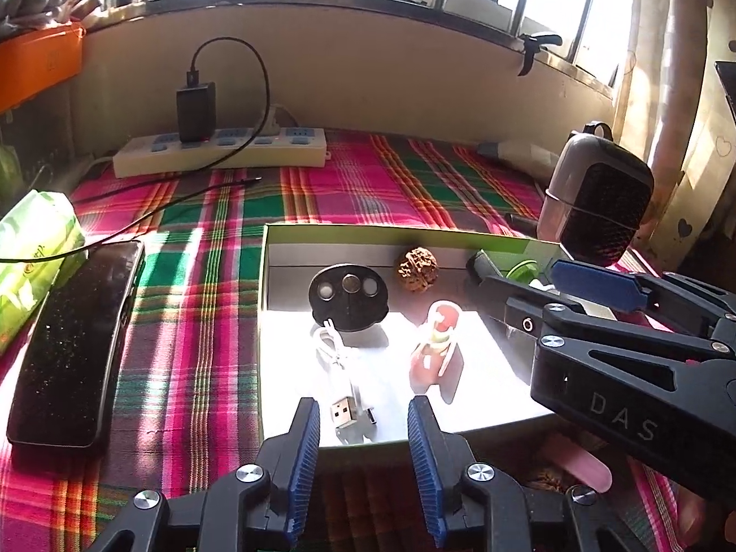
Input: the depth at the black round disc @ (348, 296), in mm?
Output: That's 203mm.
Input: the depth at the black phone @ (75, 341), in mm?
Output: That's 156mm.
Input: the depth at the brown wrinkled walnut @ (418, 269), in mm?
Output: That's 221mm.
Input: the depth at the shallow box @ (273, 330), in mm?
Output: That's 197mm.
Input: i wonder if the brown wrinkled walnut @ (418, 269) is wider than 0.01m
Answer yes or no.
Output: yes
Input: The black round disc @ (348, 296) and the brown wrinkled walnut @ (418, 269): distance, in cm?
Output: That's roughly 5.2cm.
